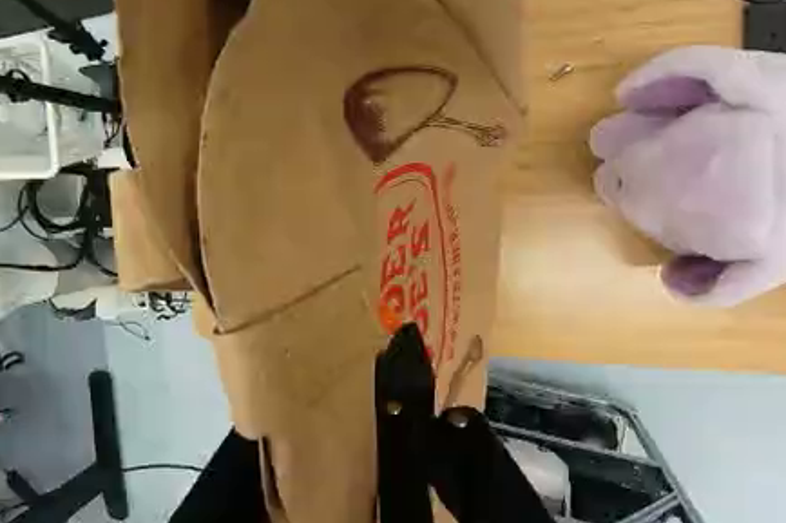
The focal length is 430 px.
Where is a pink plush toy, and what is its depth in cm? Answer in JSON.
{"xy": [768, 190], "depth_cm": 27.0}
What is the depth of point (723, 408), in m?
1.077
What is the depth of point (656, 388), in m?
1.118
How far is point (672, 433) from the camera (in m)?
1.118
